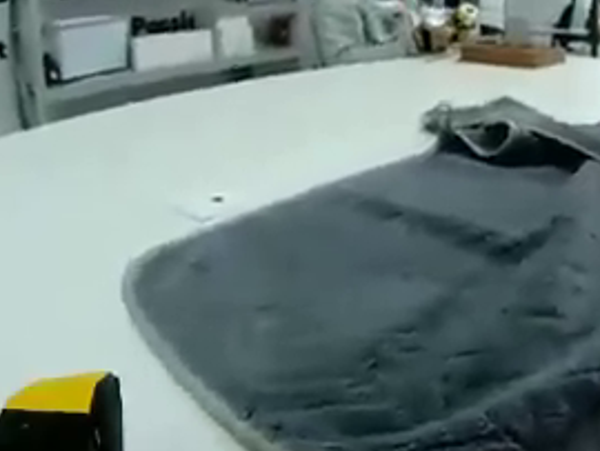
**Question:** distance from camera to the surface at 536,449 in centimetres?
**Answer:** 11.8

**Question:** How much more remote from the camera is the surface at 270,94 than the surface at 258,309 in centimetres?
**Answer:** 64.2

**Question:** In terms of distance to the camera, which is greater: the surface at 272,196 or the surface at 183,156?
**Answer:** surface at 183,156

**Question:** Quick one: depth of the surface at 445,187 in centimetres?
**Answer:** 35.0

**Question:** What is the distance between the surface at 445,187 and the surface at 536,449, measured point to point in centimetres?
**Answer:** 25.6

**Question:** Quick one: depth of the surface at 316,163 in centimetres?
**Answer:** 46.4

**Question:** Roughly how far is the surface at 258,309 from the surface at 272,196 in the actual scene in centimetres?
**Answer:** 17.0

